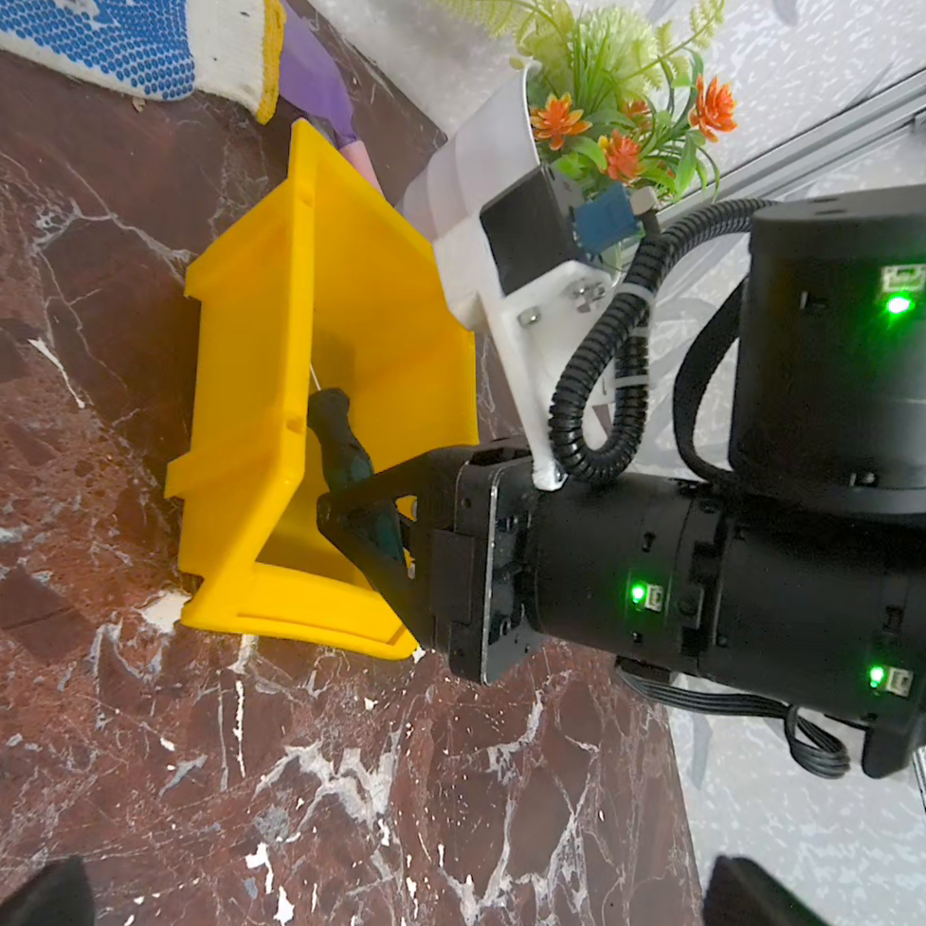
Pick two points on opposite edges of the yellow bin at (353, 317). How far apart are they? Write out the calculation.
Actual size ≈ 12.8 cm
Edges: (197, 376), (475, 402)
Apparent size = sqrt((475 - 197)^2 + (402 - 376)^2) = 279 px
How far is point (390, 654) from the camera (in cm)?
29.2
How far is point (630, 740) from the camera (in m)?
0.571
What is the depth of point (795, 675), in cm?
16.7
